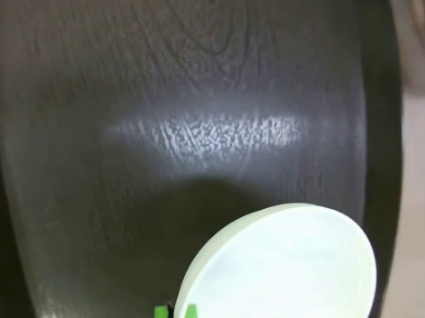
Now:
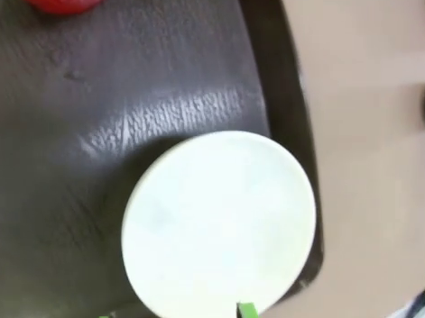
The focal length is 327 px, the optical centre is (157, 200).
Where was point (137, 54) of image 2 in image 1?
[270, 166]
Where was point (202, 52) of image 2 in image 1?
[319, 170]
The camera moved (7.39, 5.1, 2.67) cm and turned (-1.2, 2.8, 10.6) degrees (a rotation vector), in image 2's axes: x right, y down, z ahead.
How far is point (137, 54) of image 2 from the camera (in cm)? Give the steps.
Same point in image 1: (270, 166)
Lens distortion: too large to triangulate
Estimated depth: about 19.2 cm
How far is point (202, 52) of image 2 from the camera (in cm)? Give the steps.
Same point in image 1: (319, 170)
Lens distortion: too large to triangulate
Estimated depth: about 20.5 cm
